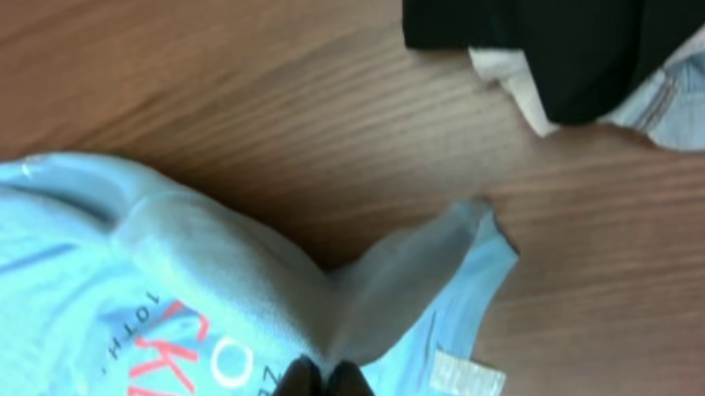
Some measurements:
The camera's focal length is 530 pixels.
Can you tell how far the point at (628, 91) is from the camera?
8.9 inches

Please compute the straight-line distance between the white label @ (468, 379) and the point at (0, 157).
17.4 inches

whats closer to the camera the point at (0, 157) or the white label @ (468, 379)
the white label @ (468, 379)

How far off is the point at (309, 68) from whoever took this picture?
14.7 inches

